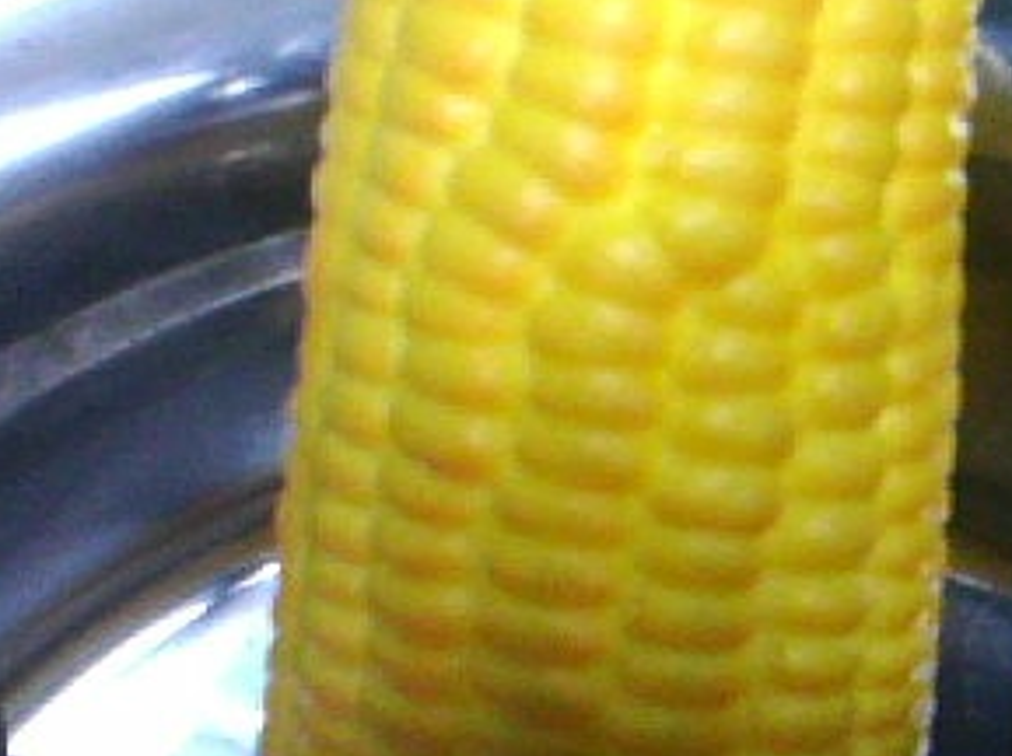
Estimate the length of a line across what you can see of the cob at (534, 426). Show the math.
Actual size ≈ 4.1 cm
Opposite edges: (296, 411), (949, 454)
Size in the image = √((949 - 296)² + (454 - 411)²) = 654 px
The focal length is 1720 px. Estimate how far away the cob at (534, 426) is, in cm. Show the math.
Distance from the camera = focal length · actual size / size in the image = 1720 · 4.1 / 654 = 10.8 cm
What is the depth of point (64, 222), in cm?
14.8
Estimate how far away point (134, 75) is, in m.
0.143
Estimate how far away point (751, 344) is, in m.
0.099
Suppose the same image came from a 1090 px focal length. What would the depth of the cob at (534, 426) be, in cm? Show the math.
Distance from the camera = focal length · actual size / size in the image = 1090 · 4.1 / 654 = 6.8 cm
